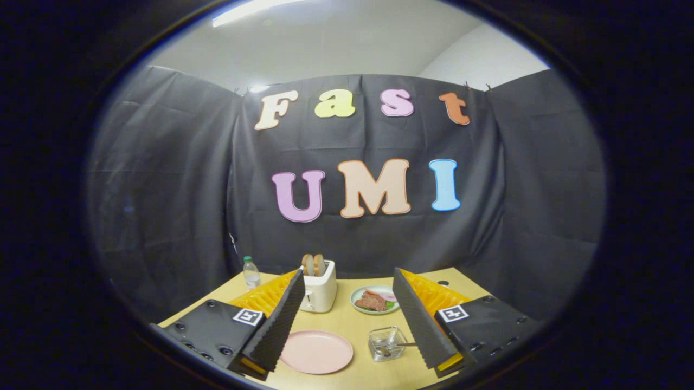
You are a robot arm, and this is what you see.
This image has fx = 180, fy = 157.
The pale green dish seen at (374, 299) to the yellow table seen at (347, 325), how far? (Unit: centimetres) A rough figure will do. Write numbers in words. Sixteen centimetres
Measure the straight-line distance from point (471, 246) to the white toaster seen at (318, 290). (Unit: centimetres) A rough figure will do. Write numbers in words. Eighty-four centimetres
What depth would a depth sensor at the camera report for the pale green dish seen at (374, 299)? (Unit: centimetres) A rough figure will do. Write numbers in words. Fifty-six centimetres
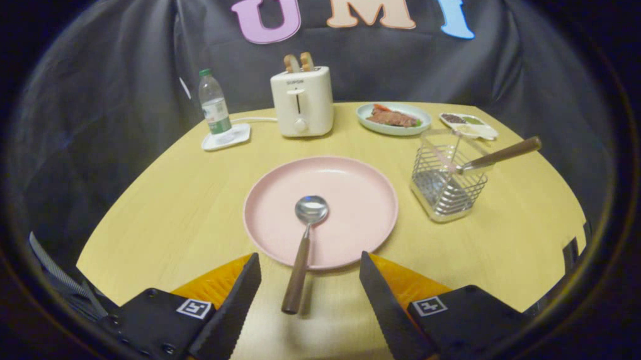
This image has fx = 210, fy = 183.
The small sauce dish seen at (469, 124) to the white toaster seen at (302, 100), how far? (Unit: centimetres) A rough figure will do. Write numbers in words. Forty-eight centimetres
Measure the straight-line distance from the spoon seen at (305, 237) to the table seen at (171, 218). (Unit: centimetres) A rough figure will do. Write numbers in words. Twenty-five centimetres
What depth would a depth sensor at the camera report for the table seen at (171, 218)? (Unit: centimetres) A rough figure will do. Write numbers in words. Twenty-nine centimetres
